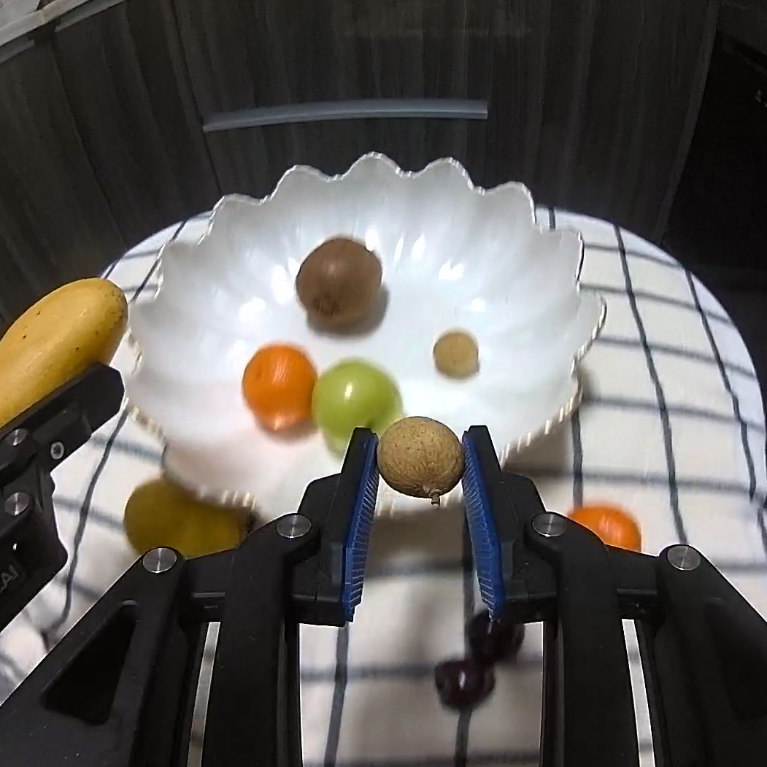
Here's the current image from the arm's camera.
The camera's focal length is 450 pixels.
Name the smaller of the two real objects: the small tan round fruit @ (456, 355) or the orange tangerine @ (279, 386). the small tan round fruit
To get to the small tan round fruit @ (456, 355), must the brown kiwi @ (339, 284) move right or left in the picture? right
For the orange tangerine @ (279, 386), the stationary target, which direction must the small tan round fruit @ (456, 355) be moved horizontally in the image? left
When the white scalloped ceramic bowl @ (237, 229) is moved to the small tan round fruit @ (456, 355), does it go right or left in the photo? right
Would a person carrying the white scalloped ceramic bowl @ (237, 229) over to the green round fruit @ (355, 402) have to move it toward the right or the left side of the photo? right
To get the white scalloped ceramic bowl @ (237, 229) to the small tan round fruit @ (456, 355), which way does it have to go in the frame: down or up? down
